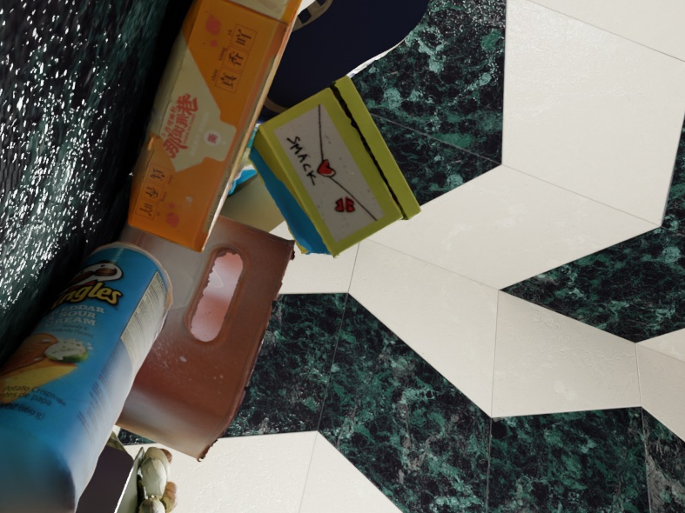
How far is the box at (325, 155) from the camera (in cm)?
69.3
